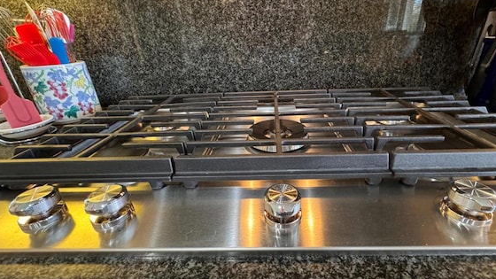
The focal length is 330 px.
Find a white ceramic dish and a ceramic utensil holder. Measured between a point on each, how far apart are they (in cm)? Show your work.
White ceramic dish: pixel (25, 129), depth ≈ 64.7 cm
Ceramic utensil holder: pixel (62, 90), depth ≈ 71.4 cm
Offset in the image plane ≈ 9.2 cm
Depth offset = 71.4 - 64.7 = 6.7 cm
Distance = √(offset in the image plane² + depth offset²) = √(9.2² + 6.7²) = 11.4 cm
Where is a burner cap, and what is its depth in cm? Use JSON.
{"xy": [273, 133], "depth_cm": 55.7}
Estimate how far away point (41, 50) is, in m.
0.688
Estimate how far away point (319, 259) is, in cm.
36.7
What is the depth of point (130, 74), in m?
0.839
